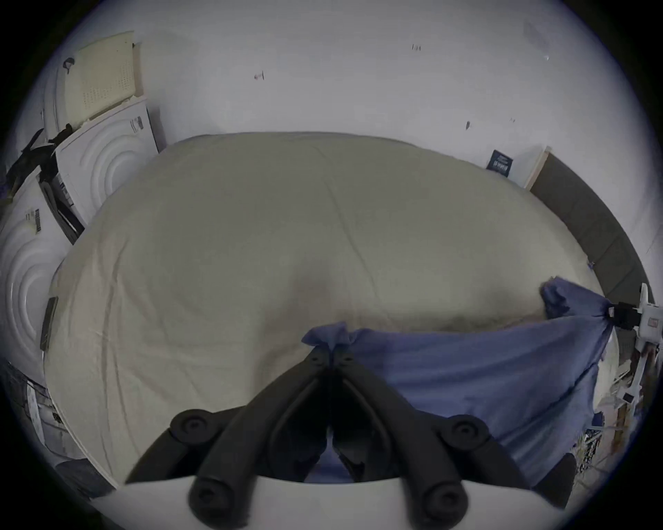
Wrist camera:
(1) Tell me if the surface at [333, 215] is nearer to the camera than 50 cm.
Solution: Yes.
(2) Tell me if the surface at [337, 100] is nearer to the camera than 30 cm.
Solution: No.
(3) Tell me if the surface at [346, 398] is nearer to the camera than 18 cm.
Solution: Yes.
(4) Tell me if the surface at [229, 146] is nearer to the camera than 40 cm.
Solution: No.
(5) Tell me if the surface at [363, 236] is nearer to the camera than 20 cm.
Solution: No.
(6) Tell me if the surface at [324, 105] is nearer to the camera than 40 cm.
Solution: No.
